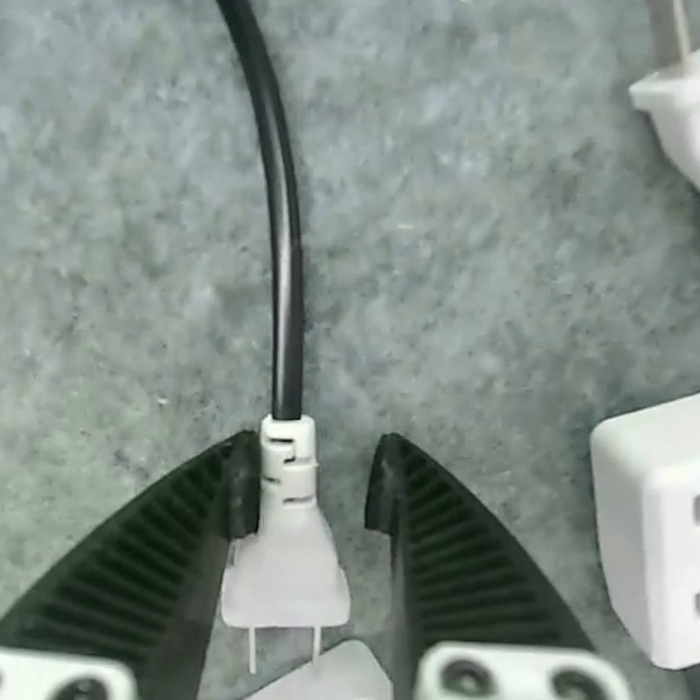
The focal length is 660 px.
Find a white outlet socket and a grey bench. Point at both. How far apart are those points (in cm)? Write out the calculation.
White outlet socket: at (680, 525), depth ≈ 11.0 cm
Grey bench: at (9, 220), depth ≈ 10.7 cm
Gap in the image plane ≈ 12.1 cm
Depth gap = 11.0 − 10.7 = 0.3 cm
Distance = √(gap in the image plane² + depth gap²) = √(12.1² + 0.3²) = 12.1 cm
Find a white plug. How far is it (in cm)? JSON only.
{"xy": [283, 562], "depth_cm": 11.3}
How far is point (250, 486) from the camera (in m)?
0.109
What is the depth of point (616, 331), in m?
0.122
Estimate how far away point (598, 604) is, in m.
0.140
